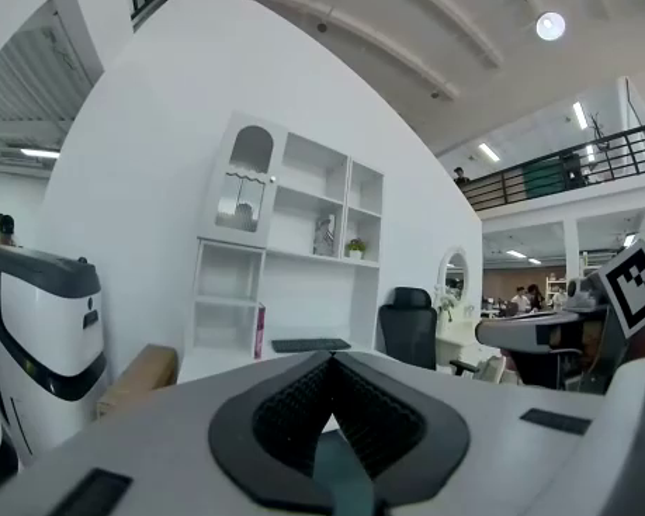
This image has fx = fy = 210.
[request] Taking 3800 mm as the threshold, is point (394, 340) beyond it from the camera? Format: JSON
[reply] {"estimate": false}
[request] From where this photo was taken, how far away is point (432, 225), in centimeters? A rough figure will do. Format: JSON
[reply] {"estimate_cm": 197}
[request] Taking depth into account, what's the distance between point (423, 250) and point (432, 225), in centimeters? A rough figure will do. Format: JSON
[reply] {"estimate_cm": 31}
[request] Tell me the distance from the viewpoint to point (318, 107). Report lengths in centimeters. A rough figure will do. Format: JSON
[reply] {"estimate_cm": 148}
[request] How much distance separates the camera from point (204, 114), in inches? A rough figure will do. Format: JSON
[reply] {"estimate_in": 45}
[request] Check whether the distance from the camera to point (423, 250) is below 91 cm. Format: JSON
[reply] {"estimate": false}
